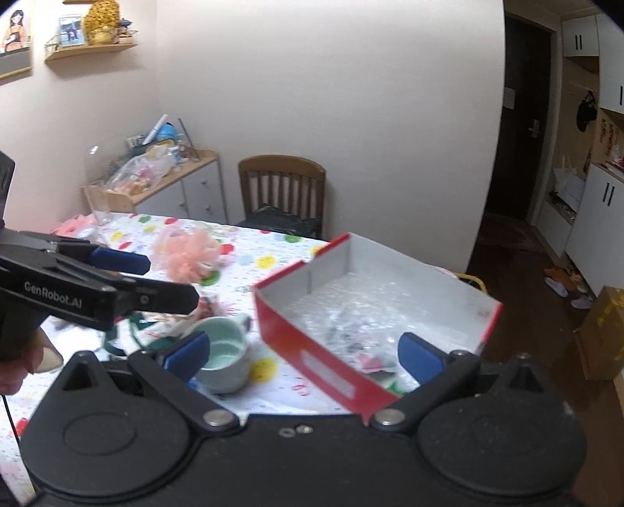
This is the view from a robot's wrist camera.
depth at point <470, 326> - 0.377 m.
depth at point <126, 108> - 1.025 m.
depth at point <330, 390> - 0.334 m.
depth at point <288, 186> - 1.314 m.
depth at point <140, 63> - 0.999 m.
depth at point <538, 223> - 2.187 m.
